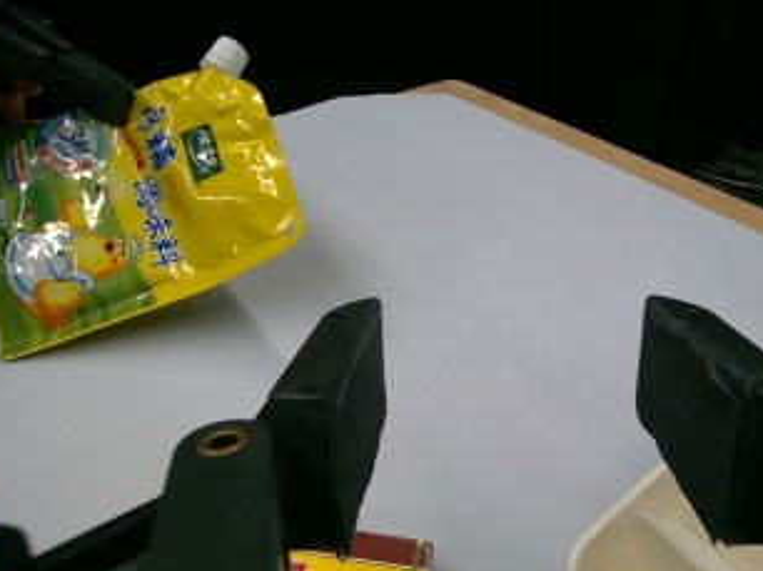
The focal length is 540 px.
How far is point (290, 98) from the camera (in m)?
1.20
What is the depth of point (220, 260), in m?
0.30
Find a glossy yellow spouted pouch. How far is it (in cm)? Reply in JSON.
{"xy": [130, 213], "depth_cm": 31.3}
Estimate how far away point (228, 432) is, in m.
0.07
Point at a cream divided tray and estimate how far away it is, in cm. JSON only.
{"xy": [644, 554], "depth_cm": 18.5}
